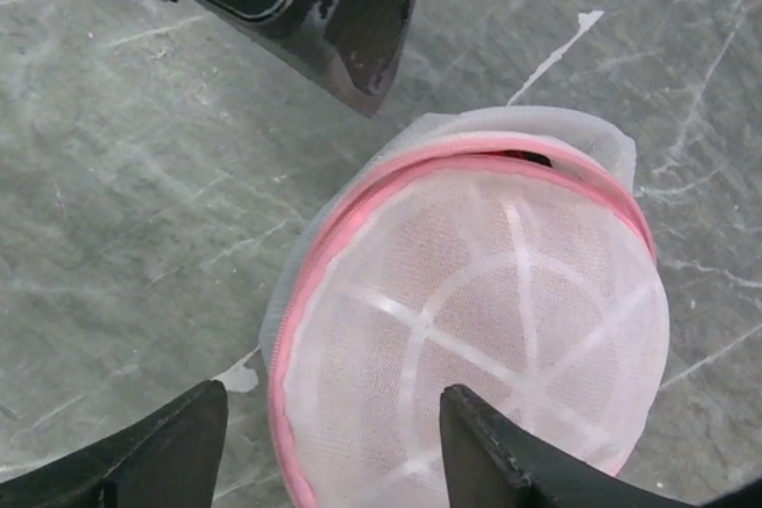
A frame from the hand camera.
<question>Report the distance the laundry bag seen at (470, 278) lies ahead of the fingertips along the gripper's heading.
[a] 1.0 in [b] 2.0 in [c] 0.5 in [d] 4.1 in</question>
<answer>[b]</answer>
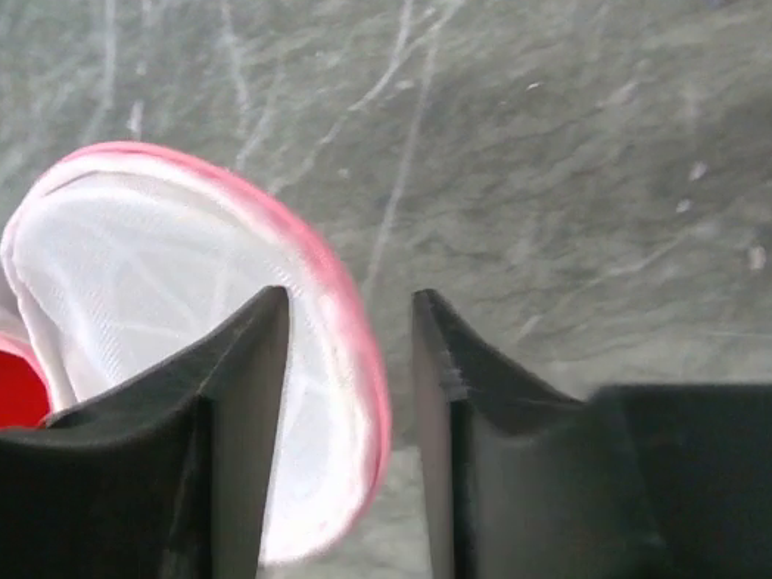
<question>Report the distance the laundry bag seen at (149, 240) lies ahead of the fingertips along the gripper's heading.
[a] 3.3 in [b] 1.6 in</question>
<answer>[b]</answer>
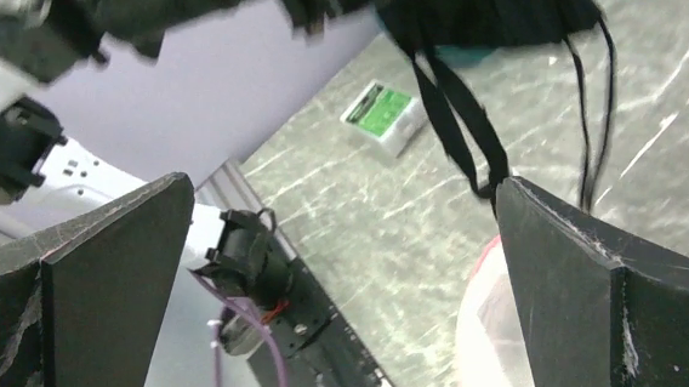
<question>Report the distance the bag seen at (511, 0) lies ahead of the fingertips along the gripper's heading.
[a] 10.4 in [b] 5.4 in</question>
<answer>[b]</answer>
